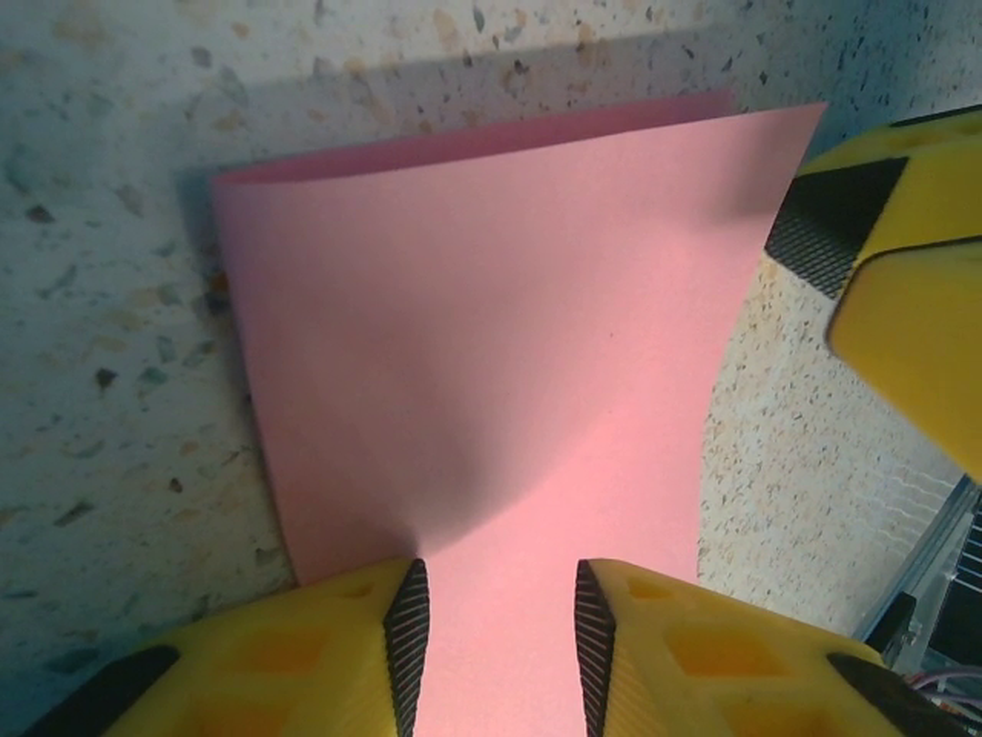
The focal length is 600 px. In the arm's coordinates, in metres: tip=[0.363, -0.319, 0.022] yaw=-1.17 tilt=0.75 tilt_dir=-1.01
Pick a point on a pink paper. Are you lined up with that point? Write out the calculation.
Pink paper: at (485, 318)
Spot straight below the gripper: (461, 558)
Gap right in the image: about 0.003 m
Gap up in the image: about 0.042 m
Image right, in the arm's axes = (cos(yaw), sin(yaw)) = (cos(-1.17), sin(-1.17)) = (0.390, -0.921)
Image up, in the arm's axes = (-sin(yaw), cos(yaw)) = (0.921, 0.390)
Move = gap right * image right + gap up * image up = 0.003 * (0.390, -0.921) + 0.042 * (0.921, 0.390) = (0.040, 0.014) m
Target = tip + move = (0.363, -0.319) + (0.040, 0.014) = (0.403, -0.305) m
Distance to move = sqrt(0.040^2 + 0.014^2) = 0.042 m
Lined up (within 0.02 m)? 0.042 >= 0.02, so no
